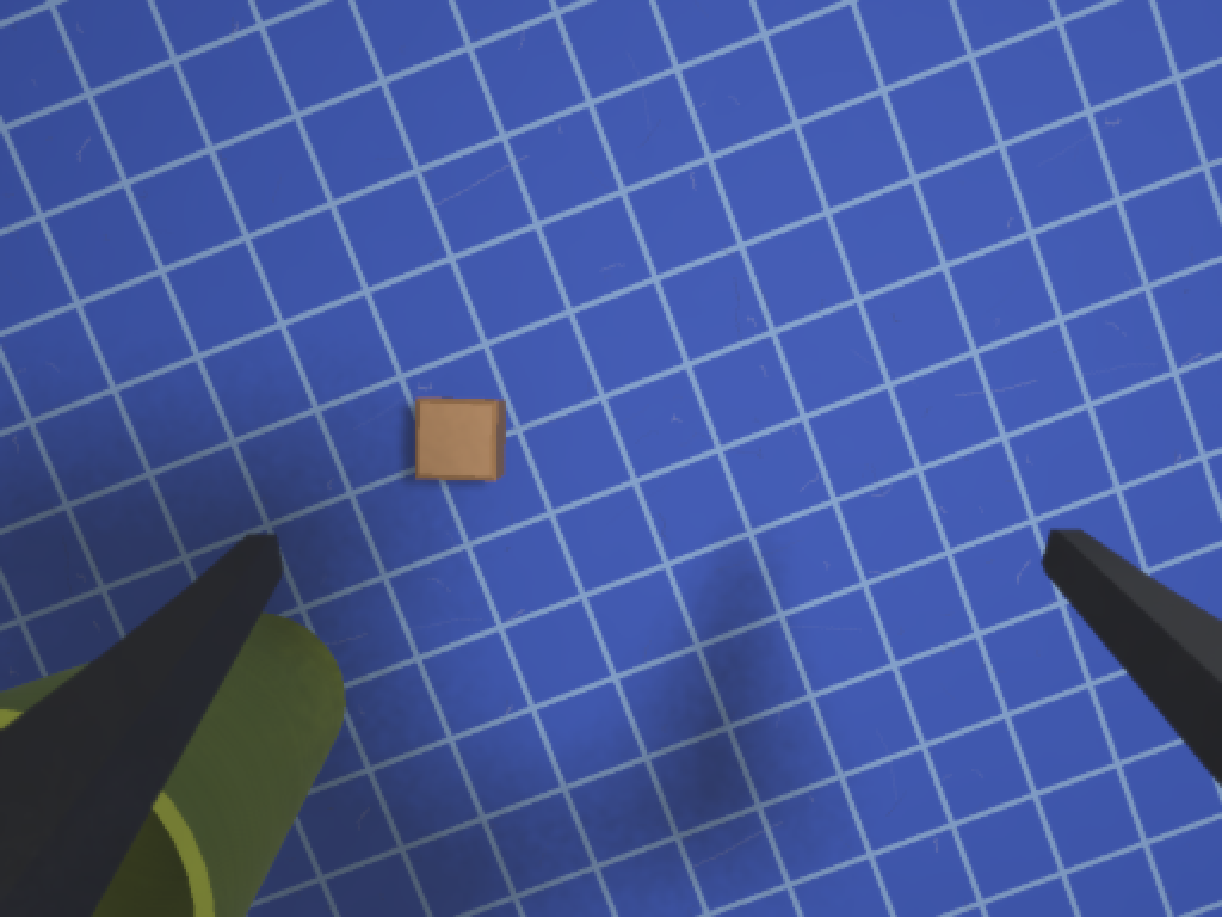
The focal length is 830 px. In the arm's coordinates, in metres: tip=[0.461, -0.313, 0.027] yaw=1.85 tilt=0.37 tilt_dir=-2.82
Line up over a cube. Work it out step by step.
Cube: pixel (459, 438)
Spot straight below the gripper: (639, 479)
Offset right in the image ≈ -0.043 m
Offset up in the image ≈ 0.012 m
Image right, in the arm's axes = (cos(yaw), sin(yaw)) = (cos(1.85), sin(1.85)) = (-0.276, 0.961)
Image up, in the arm's axes = (-sin(yaw), cos(yaw)) = (-0.961, -0.276)
Move = offset right · image right + offset up · image up = -0.043 · (-0.276, 0.961) + 0.012 · (-0.961, -0.276) = (0.000, -0.045) m
New position = tip + move = (0.461, -0.313) + (0.000, -0.045) = (0.461, -0.358) m
Distance to move = √(0.000² + (-0.045)²) = 0.045 m
Already lined up (within 0.02 m)? 0.045 ≥ 0.02, so no
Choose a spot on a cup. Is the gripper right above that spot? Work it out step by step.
Cup: pixel (227, 777)
Spot straight below the gripper: (639, 479)
Offset right in the image ≈ -0.074 m
Offset up in the image ≈ -0.042 m
Image right, in the arm's axes = (cos(yaw), sin(yaw)) = (cos(1.85), sin(1.85)) = (-0.276, 0.961)
Image up, in the arm's axes = (-sin(yaw), cos(yaw)) = (-0.961, -0.276)
Move = offset right · image right + offset up · image up = -0.074 · (-0.276, 0.961) + (-0.042) · (-0.961, -0.276) = (0.061, -0.060) m
New position = tip + move = (0.461, -0.313) + (0.061, -0.060) = (0.522, -0.373) m
Distance to move = √(0.061² + (-0.060)²) = 0.086 m
Lined up (within 0.02 m)? 0.086 ≥ 0.02, so no
